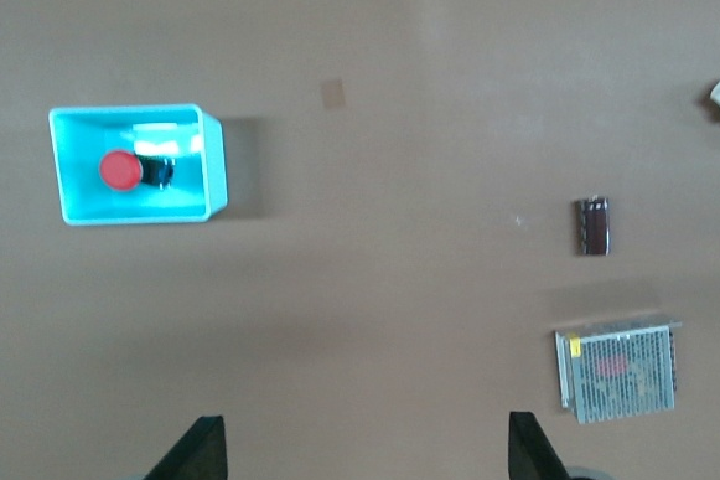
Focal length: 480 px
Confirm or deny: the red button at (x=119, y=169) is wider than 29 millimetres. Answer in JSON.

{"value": true}

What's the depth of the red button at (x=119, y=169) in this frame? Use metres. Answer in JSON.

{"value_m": 0.45}

